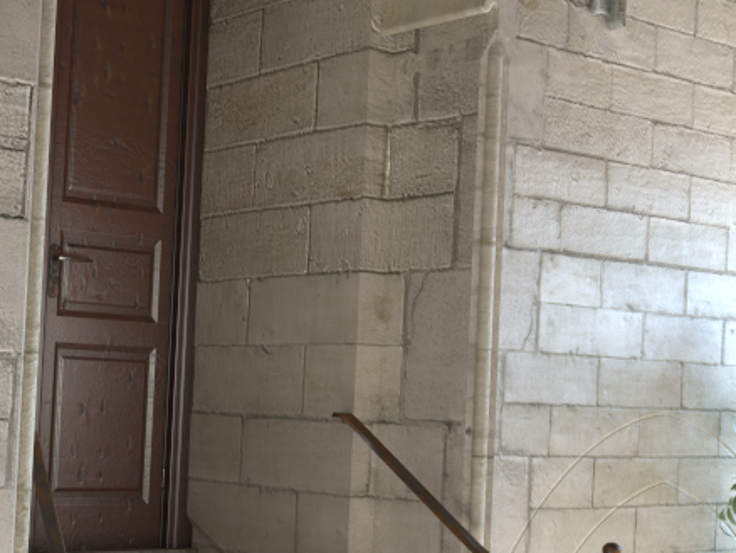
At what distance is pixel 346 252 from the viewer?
4120mm

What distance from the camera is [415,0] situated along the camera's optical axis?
408 centimetres

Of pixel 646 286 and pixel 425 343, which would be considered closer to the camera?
pixel 425 343

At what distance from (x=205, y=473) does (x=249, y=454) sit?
0.23m

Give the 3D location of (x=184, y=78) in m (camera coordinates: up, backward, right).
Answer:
(0.63, -4.68, -0.58)

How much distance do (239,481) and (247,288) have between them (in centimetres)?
58

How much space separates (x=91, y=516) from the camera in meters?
4.40

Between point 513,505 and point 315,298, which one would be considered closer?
point 513,505

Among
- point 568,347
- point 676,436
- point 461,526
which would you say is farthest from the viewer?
point 676,436

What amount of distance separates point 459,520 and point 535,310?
0.59 m

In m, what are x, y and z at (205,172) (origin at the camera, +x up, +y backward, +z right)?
(0.33, -4.66, -0.51)

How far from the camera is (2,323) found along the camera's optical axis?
2923mm

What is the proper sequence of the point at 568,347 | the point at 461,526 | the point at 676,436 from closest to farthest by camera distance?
the point at 461,526, the point at 568,347, the point at 676,436

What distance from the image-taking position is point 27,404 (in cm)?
296

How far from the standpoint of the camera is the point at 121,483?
14.7 feet

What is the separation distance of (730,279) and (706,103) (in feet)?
1.72

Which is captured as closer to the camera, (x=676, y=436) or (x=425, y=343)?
(x=425, y=343)

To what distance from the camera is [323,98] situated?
4.25m

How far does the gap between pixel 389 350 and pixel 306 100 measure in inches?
30.7

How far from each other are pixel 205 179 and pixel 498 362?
1.28m

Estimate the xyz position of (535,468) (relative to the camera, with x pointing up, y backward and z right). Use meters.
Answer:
(-0.50, -3.94, 0.44)

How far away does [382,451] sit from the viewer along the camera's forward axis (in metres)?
3.90

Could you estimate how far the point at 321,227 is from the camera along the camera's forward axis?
13.8 feet
